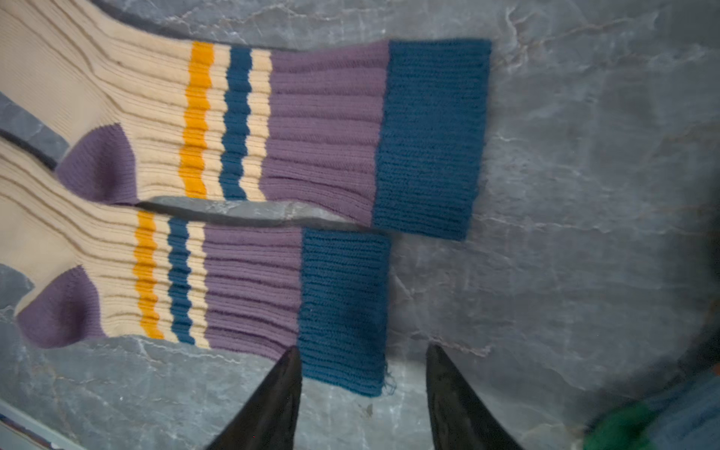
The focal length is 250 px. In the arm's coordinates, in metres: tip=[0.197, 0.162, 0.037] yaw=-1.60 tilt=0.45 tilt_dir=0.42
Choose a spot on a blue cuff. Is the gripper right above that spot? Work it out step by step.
Blue cuff: pixel (342, 311)
Where the gripper would land: (373, 331)
Error right in the image ≈ -0.014 m
Error up in the image ≈ 0.008 m
Image right, in the arm's axes = (cos(yaw), sin(yaw)) = (cos(-1.60), sin(-1.60)) = (-0.029, -1.000)
Image up, in the arm's axes = (-sin(yaw), cos(yaw)) = (1.000, -0.029)
Move = error right × image right + error up × image up = -0.014 × (-0.029, -1.000) + 0.008 × (1.000, -0.029) = (0.008, 0.014) m
Target = tip + move = (0.197, 0.162) + (0.008, 0.014) = (0.205, 0.176) m
Distance to move = √(0.008² + 0.014²) = 0.016 m
Lined up (within 0.02 m)? 0.016 < 0.02, so yes
